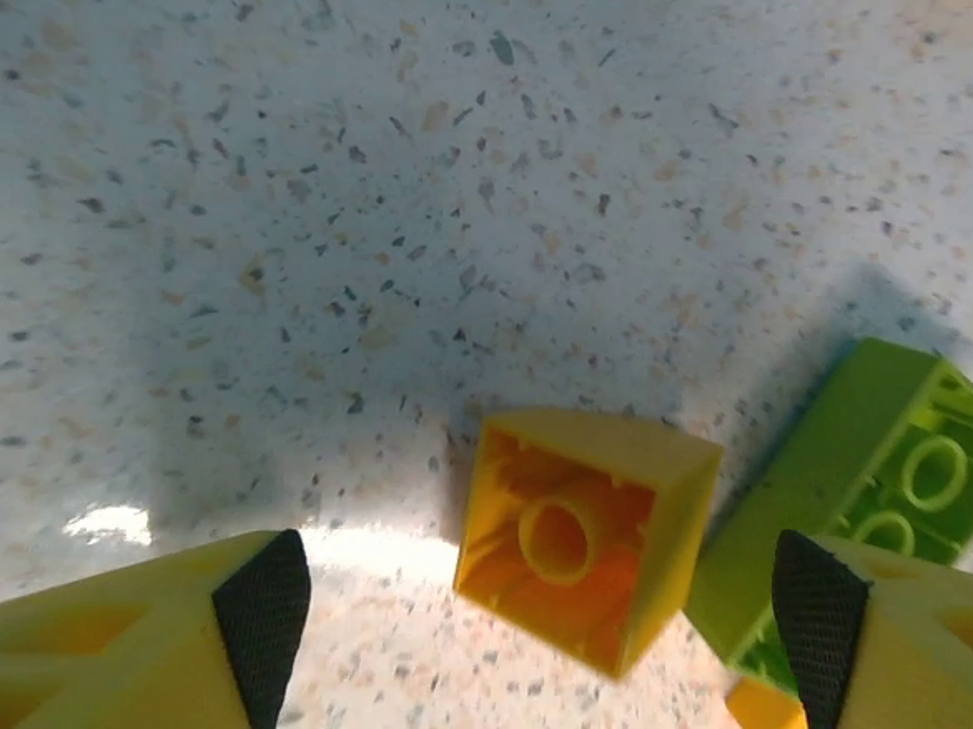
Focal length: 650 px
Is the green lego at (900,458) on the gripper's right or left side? right
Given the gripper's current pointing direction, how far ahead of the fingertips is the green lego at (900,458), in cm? 2.4
